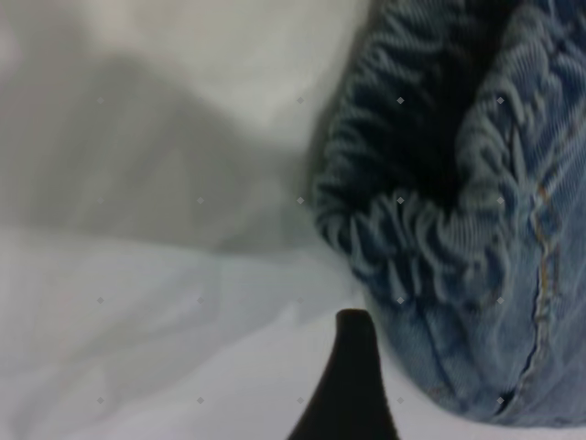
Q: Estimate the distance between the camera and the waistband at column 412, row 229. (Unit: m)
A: 0.117 m
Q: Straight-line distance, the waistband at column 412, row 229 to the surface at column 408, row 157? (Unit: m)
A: 0.016 m
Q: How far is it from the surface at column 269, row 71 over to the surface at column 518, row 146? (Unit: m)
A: 0.058 m
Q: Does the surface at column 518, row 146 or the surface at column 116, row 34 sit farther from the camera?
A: the surface at column 518, row 146
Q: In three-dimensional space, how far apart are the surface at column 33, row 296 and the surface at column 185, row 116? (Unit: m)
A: 0.045 m
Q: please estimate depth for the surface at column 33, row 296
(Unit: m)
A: 0.109 m
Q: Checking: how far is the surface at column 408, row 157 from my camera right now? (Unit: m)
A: 0.120 m
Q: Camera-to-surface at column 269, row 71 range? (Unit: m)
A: 0.116 m
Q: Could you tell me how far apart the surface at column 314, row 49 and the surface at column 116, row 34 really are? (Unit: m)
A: 0.041 m
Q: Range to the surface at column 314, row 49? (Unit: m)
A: 0.119 m
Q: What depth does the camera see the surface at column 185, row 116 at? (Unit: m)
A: 0.110 m
